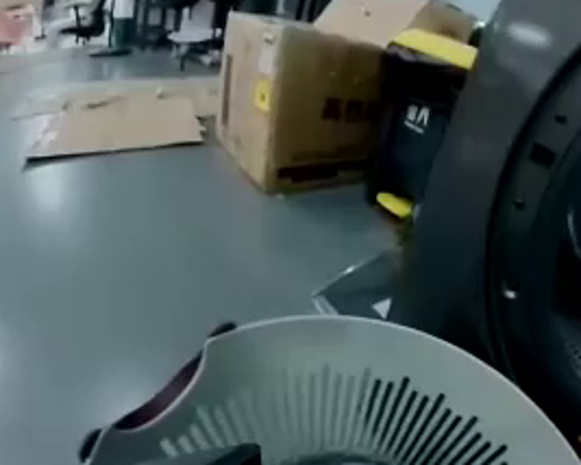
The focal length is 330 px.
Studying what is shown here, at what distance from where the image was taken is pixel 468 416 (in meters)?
0.250

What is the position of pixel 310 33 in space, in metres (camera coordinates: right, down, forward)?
(0.014, -0.518, 0.856)

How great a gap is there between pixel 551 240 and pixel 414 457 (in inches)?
12.46

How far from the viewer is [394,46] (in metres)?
0.827

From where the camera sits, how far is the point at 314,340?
289mm

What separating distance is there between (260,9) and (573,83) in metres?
3.030

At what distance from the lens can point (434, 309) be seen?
29.1cm

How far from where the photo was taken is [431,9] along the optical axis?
3.060ft

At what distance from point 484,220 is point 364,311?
488 mm

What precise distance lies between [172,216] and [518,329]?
34.87 inches

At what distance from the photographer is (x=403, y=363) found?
28.3cm

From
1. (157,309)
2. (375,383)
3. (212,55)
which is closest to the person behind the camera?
(375,383)

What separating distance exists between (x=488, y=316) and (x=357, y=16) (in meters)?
1.228

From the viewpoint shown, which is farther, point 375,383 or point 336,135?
point 336,135

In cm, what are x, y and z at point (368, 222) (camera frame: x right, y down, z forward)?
(23.0, -3.3, 100.3)

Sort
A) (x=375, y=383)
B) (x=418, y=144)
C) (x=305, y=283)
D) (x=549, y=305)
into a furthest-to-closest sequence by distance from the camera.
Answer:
(x=418, y=144) > (x=305, y=283) > (x=375, y=383) > (x=549, y=305)

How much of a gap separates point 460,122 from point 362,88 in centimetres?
86.2

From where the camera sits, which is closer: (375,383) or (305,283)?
(375,383)

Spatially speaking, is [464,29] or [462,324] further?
[464,29]

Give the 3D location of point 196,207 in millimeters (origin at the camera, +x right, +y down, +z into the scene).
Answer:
(-256, -69, 989)

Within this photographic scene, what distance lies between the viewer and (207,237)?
0.874m

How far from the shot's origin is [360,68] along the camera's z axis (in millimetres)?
972

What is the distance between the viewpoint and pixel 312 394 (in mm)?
323
